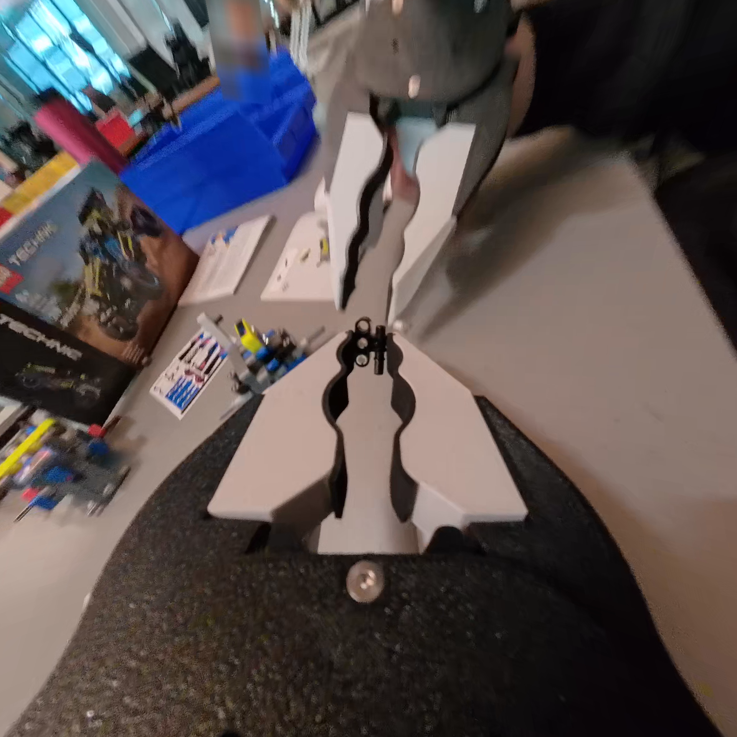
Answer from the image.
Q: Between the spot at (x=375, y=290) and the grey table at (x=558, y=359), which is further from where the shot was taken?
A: The spot at (x=375, y=290).
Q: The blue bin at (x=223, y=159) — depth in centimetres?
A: 42.3 cm.
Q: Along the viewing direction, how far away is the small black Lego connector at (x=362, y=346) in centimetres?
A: 14.4 cm.
